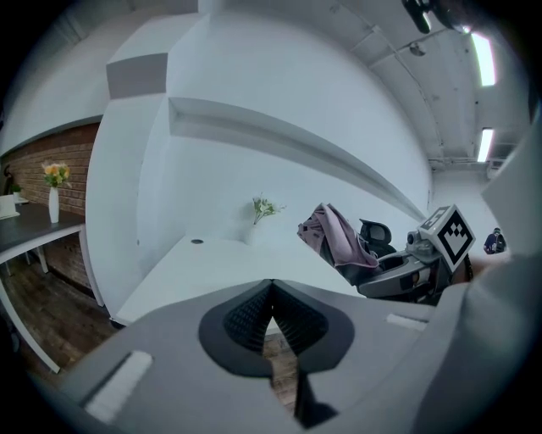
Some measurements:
Operator: How far back from the lens is the spot at (231,213)? Give it in millimeters. Reply in plain English.
Robot: The spot at (231,213) sits 733 millimeters from the camera.
Operator: Where along the depth axis is the spot at (184,219), counting from the camera? Give it in millimeters. Reply in plain English.
Robot: The camera's distance to the spot at (184,219) comes out to 649 millimeters.
Operator: quick q: the spot at (228,307) farther from cam than the spot at (239,200)?
Robot: no
Operator: Distance from the spot at (163,191) to the spot at (278,145)? Give it in millimeters. Reply in plain English.
Robot: In the real scene, the spot at (278,145) and the spot at (163,191) are separated by 744 millimeters, point to point.
